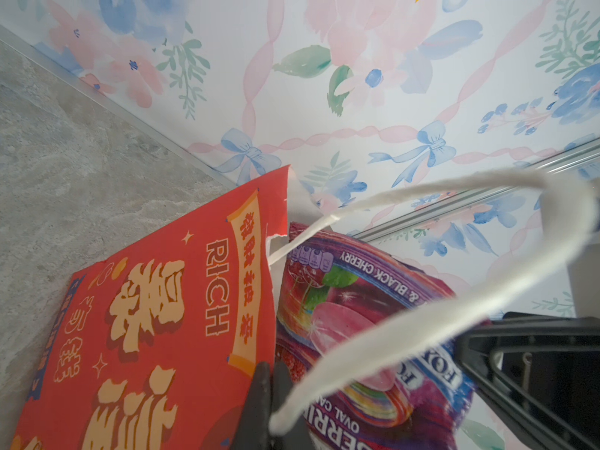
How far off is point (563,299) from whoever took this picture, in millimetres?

614 millimetres

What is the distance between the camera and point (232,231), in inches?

5.0 inches

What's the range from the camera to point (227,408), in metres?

0.091 metres

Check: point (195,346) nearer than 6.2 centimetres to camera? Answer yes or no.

No

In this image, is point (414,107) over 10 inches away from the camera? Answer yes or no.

Yes

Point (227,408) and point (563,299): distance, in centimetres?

80.5 centimetres

